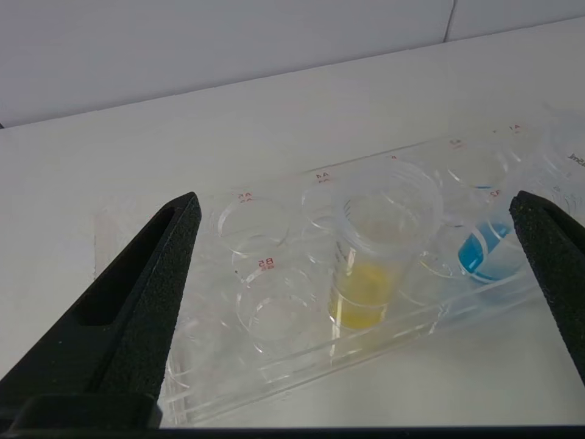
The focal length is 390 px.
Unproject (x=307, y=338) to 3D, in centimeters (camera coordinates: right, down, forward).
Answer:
(0.9, 6.5, 21.6)

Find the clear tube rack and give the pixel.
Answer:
(281, 341)

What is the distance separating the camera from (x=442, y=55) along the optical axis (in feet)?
1.20

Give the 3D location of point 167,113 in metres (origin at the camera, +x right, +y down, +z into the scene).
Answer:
(-0.102, -0.087, 0.331)

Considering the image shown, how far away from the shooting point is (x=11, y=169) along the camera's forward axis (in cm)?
30.1

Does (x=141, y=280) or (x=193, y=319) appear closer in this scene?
(x=141, y=280)

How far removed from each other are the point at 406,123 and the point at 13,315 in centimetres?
29.5

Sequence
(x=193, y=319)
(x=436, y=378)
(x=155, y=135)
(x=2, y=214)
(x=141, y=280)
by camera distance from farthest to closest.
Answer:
(x=155, y=135) → (x=2, y=214) → (x=193, y=319) → (x=436, y=378) → (x=141, y=280)

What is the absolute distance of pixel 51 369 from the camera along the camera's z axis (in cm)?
6.7

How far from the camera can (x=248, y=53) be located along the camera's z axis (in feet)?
1.10

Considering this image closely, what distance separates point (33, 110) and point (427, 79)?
0.33 m

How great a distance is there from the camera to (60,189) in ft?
0.95

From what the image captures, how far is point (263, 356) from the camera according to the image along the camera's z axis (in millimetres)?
211

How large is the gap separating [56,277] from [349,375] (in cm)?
18.3

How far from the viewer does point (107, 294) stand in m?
0.08

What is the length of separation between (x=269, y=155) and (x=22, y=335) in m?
0.19

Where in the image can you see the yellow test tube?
(375, 243)

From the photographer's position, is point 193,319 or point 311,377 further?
point 193,319

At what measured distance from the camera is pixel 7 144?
0.32 meters
